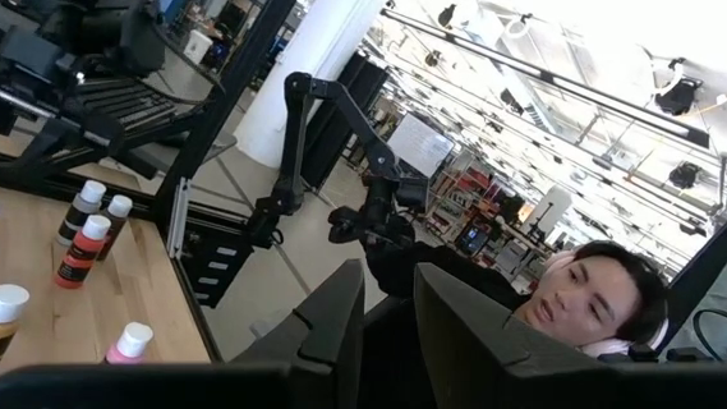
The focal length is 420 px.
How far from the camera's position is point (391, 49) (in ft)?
14.330

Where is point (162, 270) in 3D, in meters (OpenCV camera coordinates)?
(-0.273, 0.089, 0.552)

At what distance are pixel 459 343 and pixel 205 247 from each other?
0.712 metres

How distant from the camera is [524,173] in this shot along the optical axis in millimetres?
4320

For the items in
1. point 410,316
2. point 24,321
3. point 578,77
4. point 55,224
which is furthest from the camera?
point 578,77

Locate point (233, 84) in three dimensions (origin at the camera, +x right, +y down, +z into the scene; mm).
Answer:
(-200, -183, 626)

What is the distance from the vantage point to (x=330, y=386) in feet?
0.178

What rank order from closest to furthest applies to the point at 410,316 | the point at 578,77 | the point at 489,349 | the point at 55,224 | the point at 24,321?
the point at 489,349 → the point at 24,321 → the point at 55,224 → the point at 410,316 → the point at 578,77

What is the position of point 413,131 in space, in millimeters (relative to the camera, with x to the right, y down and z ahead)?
(495, -737, 4174)

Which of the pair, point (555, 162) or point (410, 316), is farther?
point (555, 162)

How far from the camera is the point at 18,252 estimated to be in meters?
0.424

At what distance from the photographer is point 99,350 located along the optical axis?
40.1cm

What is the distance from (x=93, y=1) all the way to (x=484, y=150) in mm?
4308

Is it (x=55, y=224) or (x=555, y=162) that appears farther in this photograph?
(x=555, y=162)

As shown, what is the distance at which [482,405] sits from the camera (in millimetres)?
65

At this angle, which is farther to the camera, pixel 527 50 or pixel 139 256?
pixel 527 50

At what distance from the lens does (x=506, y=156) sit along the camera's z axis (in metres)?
4.329

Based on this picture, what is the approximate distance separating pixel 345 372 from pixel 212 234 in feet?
2.292

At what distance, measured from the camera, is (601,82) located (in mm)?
3533

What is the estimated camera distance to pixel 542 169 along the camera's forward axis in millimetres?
4253

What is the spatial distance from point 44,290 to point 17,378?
487 mm

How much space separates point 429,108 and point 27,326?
436.7 centimetres

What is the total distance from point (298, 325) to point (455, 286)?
3.6cm
